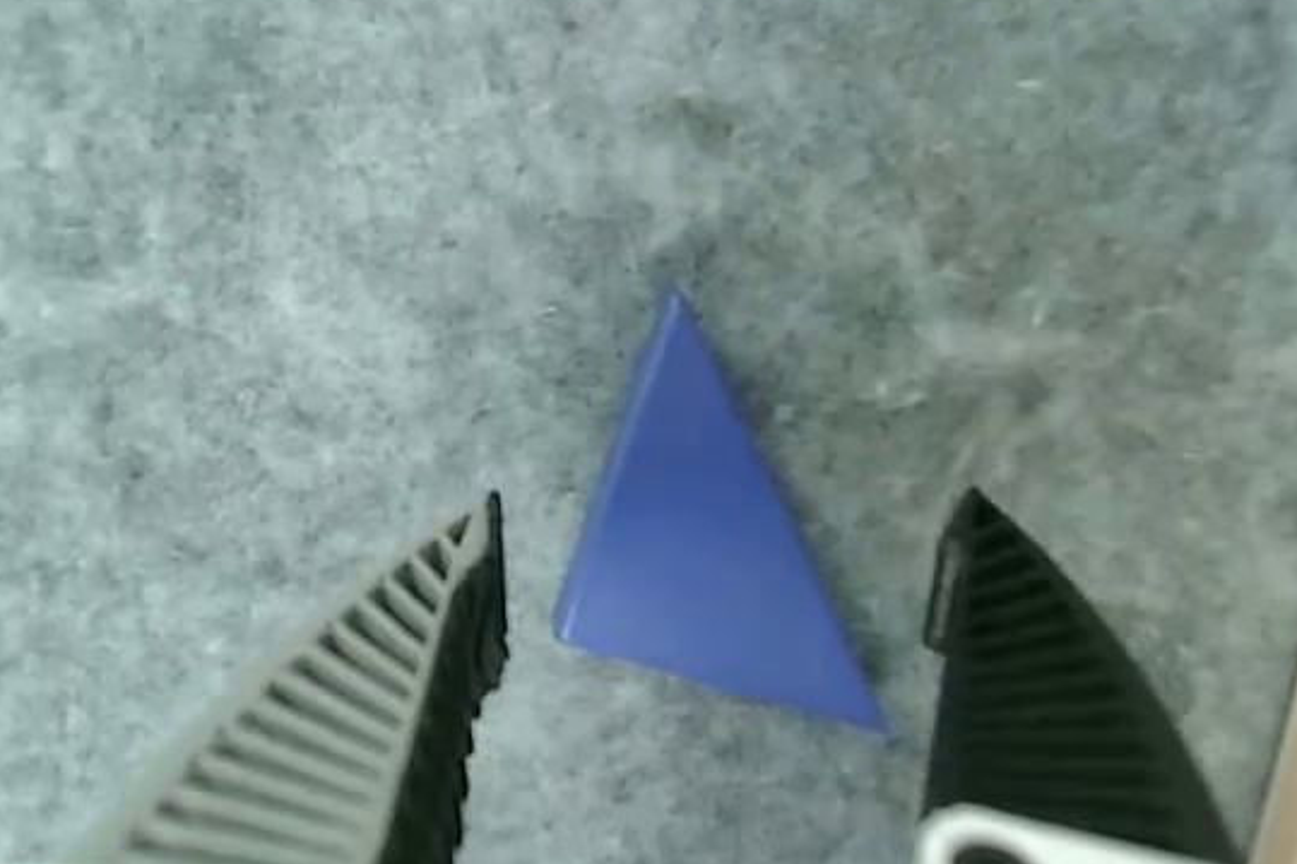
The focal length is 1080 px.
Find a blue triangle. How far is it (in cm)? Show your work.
Location: (691, 578)
Endpoints: (554, 617), (784, 508)
Span in pixels = √((784 - 554)² + (617 - 508)²) = 255 px
Physical span ≈ 3.4 cm
Depth = focal length × physical span / span in pixels = 1080 × 3.4 / 255 = 14.4 cm
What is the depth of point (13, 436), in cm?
14.4
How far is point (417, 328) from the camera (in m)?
0.143
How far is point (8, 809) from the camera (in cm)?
15.5
